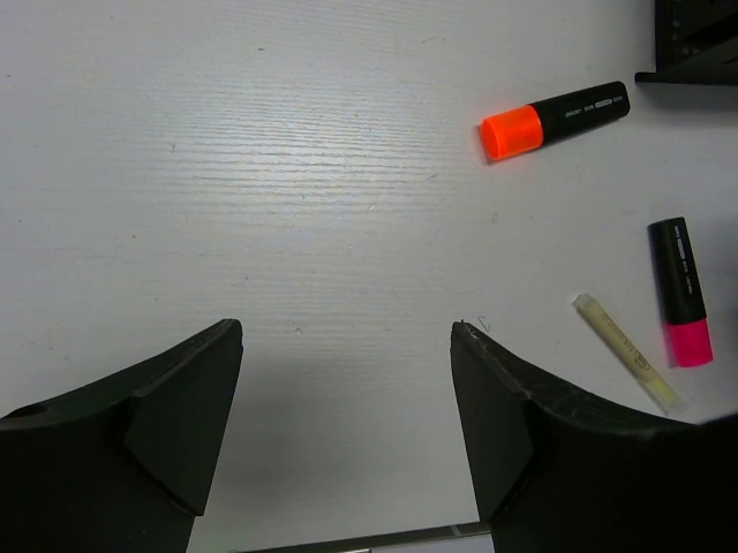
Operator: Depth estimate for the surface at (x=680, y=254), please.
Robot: 12.1 inches
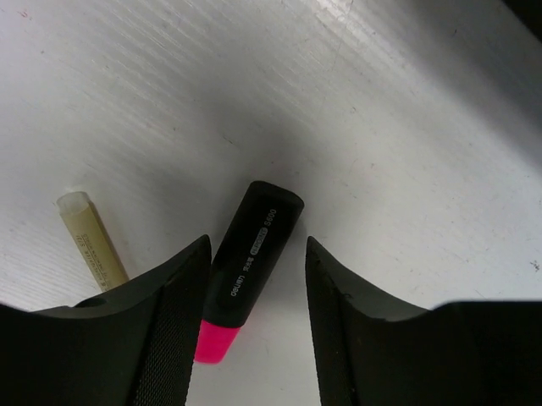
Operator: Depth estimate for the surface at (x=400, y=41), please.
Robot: 4.4 inches
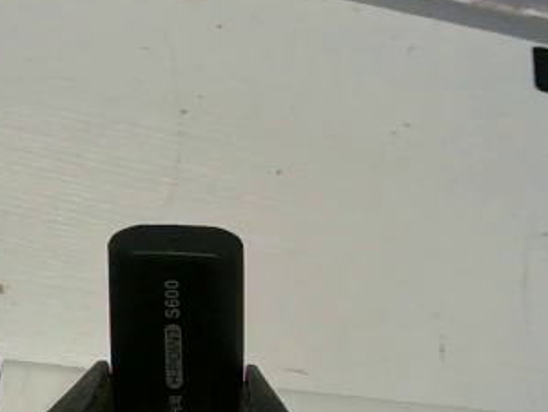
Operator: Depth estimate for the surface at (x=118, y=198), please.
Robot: 13.9 inches
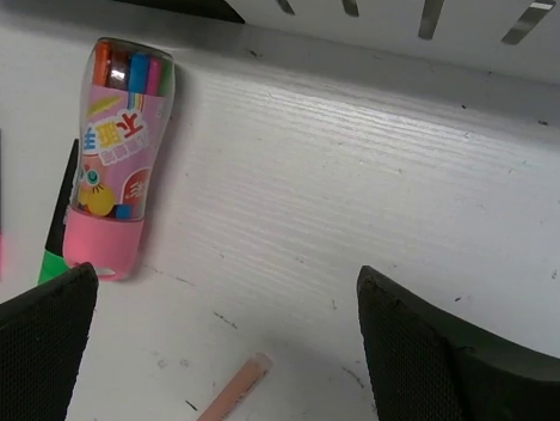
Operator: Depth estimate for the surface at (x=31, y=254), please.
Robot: 12.0 inches
